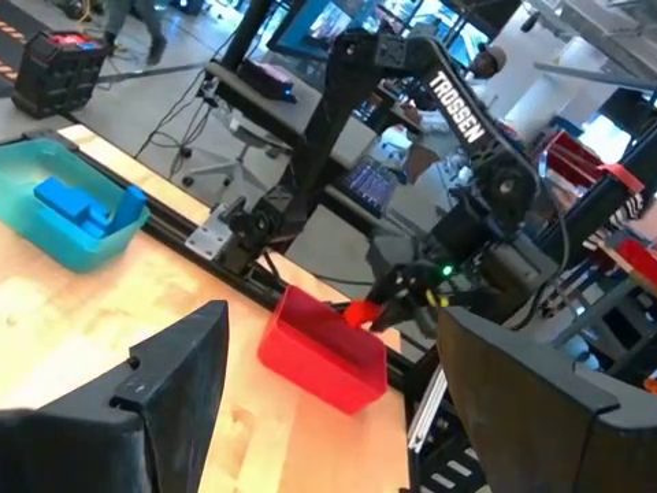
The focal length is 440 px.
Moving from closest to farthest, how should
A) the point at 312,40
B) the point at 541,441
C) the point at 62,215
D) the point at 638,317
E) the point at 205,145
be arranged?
the point at 541,441 < the point at 62,215 < the point at 312,40 < the point at 205,145 < the point at 638,317

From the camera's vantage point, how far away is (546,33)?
13.061 ft

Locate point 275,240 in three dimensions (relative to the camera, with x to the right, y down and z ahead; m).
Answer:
(-0.080, -0.009, 0.664)

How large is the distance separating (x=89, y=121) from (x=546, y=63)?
377.8cm

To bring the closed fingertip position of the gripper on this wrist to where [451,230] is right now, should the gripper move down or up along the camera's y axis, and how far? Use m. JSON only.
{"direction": "up", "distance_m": 0.038}

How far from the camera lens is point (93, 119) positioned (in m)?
2.634

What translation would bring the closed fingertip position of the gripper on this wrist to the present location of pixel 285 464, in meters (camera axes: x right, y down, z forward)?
(-0.054, 0.236, 0.404)

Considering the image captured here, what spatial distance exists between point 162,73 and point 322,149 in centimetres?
397.2

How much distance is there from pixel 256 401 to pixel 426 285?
26.0 centimetres

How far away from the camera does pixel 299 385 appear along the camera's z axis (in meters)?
0.631

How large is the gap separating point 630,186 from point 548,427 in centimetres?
63.0

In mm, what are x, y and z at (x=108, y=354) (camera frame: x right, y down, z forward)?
(-250, 122, 485)

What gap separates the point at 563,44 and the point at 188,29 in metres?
3.786

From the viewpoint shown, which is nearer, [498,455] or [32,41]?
[498,455]

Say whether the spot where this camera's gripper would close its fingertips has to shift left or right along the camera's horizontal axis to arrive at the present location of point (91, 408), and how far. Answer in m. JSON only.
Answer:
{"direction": "left", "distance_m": 0.034}

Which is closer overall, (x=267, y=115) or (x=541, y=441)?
(x=541, y=441)

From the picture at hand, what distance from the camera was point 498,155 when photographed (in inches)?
19.43

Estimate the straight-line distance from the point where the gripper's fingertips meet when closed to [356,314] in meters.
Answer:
0.509

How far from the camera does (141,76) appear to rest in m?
3.636

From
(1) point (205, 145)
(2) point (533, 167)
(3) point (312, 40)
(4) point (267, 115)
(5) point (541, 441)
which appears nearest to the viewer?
(5) point (541, 441)

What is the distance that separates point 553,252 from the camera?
628 millimetres

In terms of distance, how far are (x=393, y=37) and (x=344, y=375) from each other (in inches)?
17.23

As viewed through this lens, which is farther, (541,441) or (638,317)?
(638,317)

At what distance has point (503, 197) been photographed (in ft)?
1.612

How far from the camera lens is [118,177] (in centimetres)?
72.3

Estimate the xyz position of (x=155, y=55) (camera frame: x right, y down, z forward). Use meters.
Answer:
(-1.675, -1.843, 4.173)

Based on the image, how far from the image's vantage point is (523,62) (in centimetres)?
409.6
